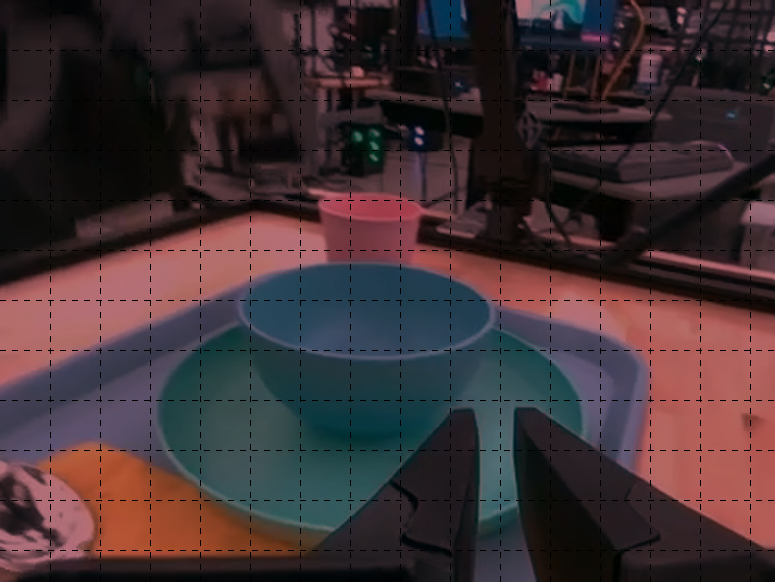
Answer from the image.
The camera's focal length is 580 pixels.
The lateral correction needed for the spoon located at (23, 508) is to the left.
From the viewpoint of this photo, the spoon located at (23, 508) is 0.256m away.
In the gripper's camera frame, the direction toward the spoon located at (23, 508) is down.
